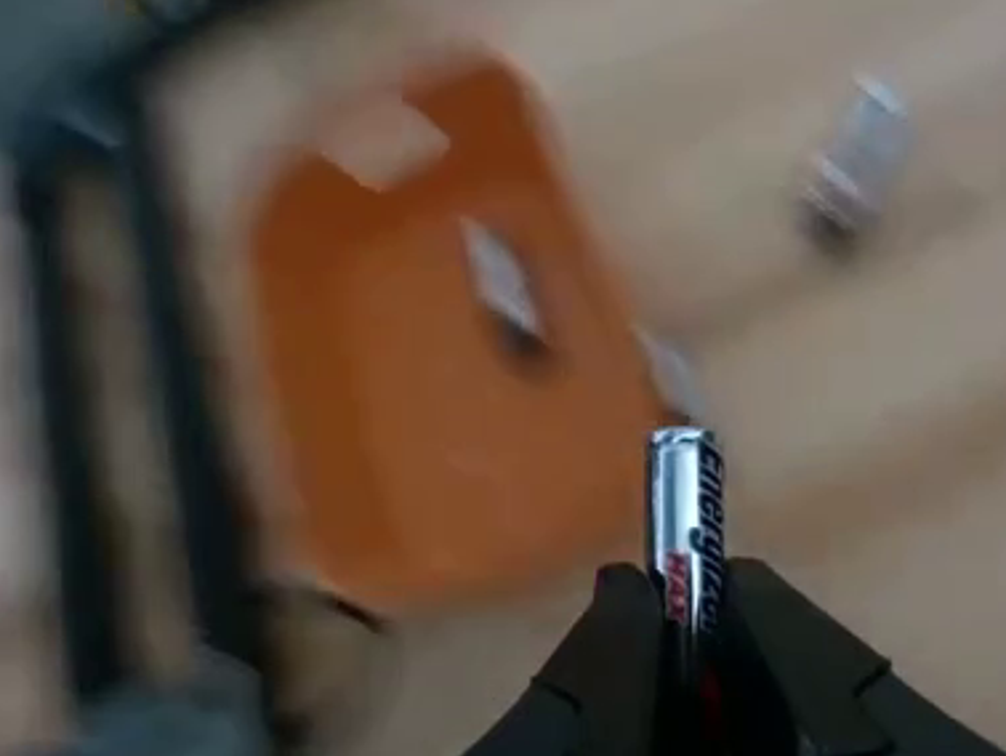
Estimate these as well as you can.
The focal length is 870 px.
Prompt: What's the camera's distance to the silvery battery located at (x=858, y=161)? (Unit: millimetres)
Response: 268 millimetres

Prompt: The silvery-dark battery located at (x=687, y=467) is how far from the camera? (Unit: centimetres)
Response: 9.5 centimetres

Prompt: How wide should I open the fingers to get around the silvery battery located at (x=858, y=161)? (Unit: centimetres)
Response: 2.5 centimetres

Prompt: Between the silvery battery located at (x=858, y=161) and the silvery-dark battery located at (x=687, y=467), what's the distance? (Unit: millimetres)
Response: 210 millimetres

